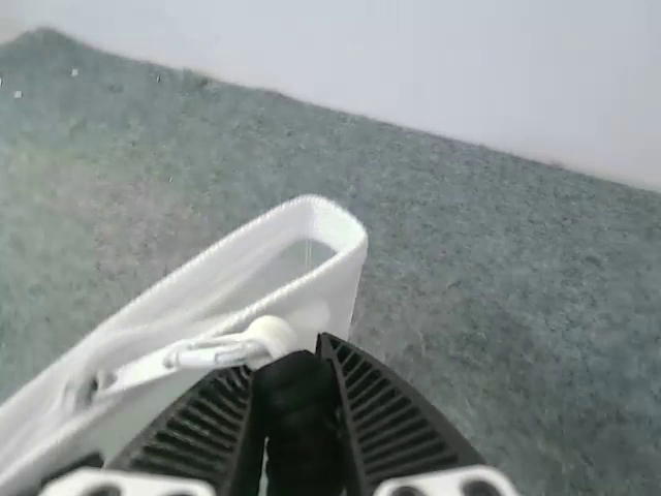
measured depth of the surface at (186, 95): 0.63 metres
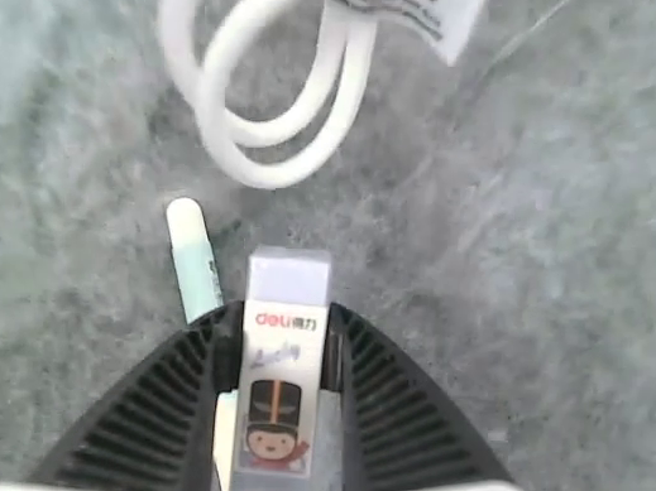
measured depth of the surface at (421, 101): 0.19 metres
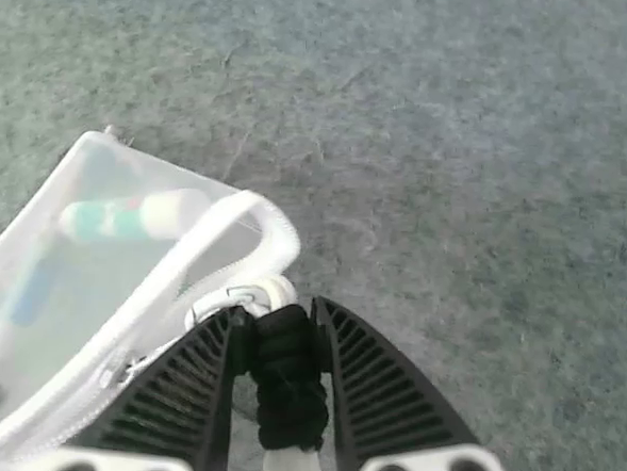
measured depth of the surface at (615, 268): 0.29 metres
